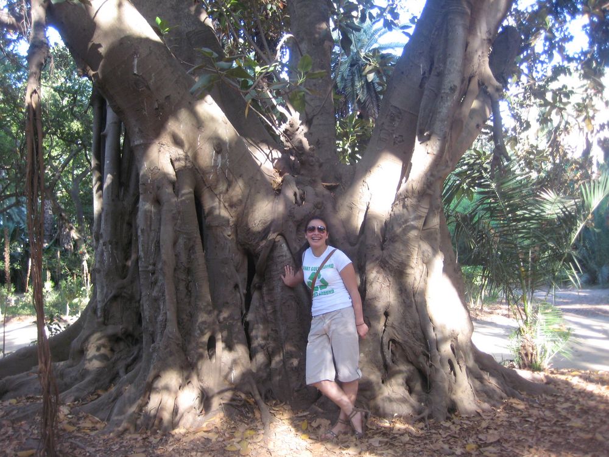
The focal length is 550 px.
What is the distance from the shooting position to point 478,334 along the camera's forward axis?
37.8ft

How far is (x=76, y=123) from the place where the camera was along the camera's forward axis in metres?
11.2

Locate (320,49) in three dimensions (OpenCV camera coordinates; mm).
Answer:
(180, -2077, 6395)

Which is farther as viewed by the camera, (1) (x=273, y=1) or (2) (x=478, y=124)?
(1) (x=273, y=1)

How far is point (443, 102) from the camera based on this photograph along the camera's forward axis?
200 inches

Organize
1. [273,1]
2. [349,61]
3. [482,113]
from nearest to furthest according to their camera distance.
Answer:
[482,113], [273,1], [349,61]

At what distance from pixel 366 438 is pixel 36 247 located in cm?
273

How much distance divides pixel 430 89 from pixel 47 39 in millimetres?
3363

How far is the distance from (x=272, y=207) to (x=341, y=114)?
1189cm

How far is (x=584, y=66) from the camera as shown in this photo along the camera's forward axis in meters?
8.16

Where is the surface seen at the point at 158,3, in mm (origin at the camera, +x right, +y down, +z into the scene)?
(-1592, -2450, 6027)

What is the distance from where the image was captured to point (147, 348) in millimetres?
4918

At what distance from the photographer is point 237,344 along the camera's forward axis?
15.9 feet

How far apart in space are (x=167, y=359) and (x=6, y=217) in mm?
3409

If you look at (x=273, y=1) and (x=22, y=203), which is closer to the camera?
(x=22, y=203)

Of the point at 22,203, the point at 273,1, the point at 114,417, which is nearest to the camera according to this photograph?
the point at 114,417

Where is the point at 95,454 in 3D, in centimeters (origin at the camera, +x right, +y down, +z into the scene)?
(-153, 165, 404)

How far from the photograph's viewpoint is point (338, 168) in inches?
232

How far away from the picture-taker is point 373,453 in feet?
13.0

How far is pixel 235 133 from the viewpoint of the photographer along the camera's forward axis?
5.03 meters

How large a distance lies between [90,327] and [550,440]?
14.8 feet

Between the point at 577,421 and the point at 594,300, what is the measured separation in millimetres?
15878
